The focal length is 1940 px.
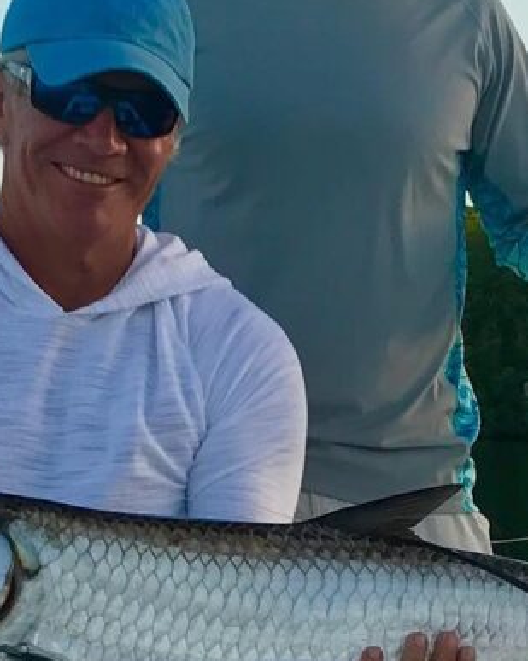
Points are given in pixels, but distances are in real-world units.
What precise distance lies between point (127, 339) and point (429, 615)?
653 mm

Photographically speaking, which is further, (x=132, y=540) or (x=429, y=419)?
(x=429, y=419)

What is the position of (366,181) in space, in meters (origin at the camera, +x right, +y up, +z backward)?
(0.21, 0.30, -4.03)

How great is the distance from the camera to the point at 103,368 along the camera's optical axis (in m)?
3.07

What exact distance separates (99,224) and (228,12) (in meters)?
1.19

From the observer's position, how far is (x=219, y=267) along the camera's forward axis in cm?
408

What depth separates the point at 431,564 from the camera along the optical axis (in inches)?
118

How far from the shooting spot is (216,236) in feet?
13.4

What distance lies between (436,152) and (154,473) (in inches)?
51.4

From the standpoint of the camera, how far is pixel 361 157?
159 inches

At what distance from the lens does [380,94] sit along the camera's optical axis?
13.3 ft

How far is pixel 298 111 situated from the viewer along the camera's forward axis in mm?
4026

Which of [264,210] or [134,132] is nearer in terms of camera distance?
[134,132]

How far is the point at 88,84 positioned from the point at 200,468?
63cm

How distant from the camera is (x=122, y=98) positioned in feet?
9.99

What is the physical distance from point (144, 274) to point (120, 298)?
0.23 ft

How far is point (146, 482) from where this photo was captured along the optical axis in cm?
306

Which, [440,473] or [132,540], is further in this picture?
[440,473]

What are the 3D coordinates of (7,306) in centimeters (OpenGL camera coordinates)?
(-40, 4, -307)

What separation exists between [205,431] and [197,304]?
0.73ft

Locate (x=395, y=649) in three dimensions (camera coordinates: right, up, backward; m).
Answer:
(0.20, -0.49, -2.95)
